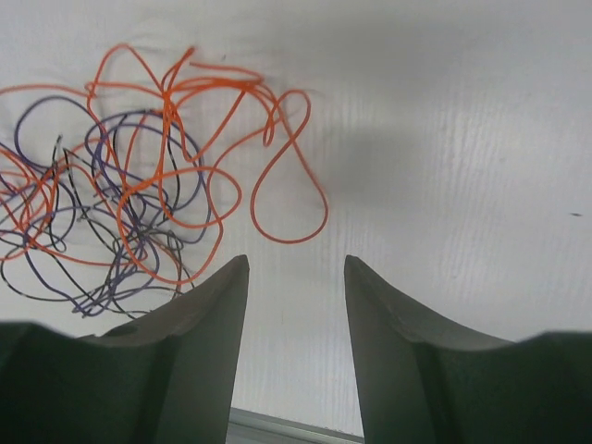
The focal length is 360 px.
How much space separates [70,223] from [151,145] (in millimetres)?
102

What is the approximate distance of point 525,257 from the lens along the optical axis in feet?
0.715

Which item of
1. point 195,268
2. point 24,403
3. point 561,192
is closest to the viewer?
point 24,403

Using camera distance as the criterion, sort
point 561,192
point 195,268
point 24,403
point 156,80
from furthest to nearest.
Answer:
point 195,268, point 156,80, point 561,192, point 24,403

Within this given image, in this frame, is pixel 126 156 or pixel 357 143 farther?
pixel 126 156

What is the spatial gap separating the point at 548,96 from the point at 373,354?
7.20 inches

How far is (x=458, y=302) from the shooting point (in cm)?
23.4

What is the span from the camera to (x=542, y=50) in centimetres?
19.0

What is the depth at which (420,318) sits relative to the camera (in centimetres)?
8.4

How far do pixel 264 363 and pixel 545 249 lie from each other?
20.9 cm

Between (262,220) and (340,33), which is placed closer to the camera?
(340,33)

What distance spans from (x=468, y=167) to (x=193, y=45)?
18.6cm

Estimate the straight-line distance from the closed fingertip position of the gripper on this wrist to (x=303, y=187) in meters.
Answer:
0.096

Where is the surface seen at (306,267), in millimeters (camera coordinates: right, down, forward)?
(5, 31, 251)

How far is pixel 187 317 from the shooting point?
0.084 metres

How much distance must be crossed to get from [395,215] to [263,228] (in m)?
0.089

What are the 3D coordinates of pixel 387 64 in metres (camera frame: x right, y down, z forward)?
(0.050, -0.091, 0.207)

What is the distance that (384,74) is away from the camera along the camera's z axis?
0.686 ft

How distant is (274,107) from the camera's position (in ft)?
0.745

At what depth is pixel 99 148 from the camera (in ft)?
0.858

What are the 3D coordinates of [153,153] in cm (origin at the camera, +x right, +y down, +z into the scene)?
(-10.4, -4.9, 25.3)

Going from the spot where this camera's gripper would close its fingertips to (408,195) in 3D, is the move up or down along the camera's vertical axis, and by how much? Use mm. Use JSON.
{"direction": "up", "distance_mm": 34}

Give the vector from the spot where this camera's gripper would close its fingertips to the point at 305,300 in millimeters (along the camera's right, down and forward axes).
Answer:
(5, 38, 108)

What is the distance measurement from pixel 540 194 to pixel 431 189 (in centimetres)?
6.0

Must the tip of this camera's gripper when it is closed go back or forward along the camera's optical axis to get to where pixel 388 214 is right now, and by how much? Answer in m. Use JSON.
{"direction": "forward", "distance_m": 0.080}

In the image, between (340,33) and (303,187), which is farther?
(303,187)

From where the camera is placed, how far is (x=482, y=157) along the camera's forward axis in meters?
0.209
